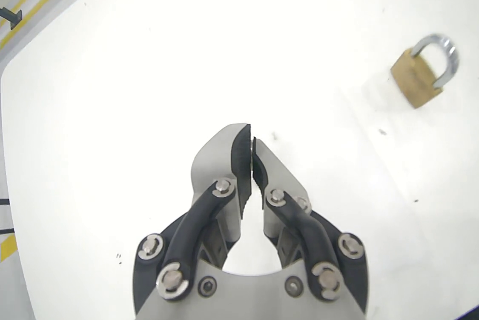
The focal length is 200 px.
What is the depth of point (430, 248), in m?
0.16
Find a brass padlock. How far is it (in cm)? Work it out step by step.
Pixel: (413, 75)
Endpoints: (413, 47), (442, 88)
Apparent size = √((442 - 413)² + (88 - 47)²) = 50 px
True size ≈ 3.9 cm
Distance from the camera = focal length × true size / apparent size = 200 × 3.9 / 50 = 15.6 cm
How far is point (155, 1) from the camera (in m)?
0.27
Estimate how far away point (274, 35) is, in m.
0.23
